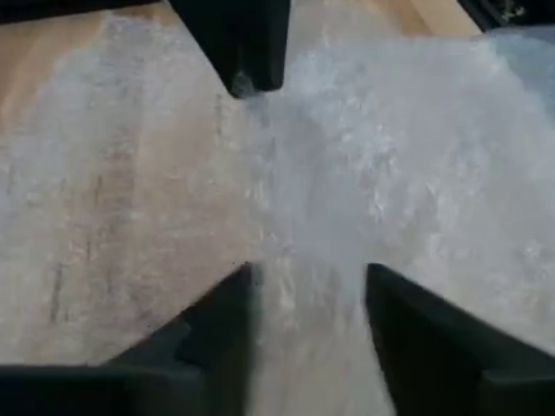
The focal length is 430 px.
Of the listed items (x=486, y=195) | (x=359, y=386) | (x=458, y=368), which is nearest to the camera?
(x=458, y=368)

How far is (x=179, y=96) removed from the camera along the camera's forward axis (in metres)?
0.28

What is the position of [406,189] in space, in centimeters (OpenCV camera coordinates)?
(6.5, -1.0, 21.4)

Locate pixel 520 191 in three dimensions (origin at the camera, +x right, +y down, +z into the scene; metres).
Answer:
(0.119, -0.008, 0.206)

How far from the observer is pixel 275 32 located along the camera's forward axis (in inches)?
4.41

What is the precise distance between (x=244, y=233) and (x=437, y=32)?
0.21 meters

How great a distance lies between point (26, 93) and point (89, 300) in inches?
7.23

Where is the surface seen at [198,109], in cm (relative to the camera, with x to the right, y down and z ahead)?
(-5.0, -6.2, 26.7)

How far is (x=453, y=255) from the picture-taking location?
18.8 cm

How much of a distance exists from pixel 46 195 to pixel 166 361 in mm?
206

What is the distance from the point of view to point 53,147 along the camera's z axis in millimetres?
255

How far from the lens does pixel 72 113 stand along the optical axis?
0.27 metres

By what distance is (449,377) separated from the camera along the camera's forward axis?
67mm

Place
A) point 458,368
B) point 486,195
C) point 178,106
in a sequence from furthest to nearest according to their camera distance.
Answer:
point 178,106
point 486,195
point 458,368

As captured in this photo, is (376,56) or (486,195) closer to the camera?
(486,195)

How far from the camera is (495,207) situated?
0.20 meters

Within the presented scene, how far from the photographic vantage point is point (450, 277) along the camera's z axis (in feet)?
0.60

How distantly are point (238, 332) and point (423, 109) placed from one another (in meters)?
0.21

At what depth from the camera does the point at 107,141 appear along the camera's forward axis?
254 mm

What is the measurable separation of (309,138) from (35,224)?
0.15 m

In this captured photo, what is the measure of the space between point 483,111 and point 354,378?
0.17 m

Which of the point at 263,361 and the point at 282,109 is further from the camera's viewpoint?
the point at 282,109

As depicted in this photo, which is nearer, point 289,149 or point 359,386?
point 359,386
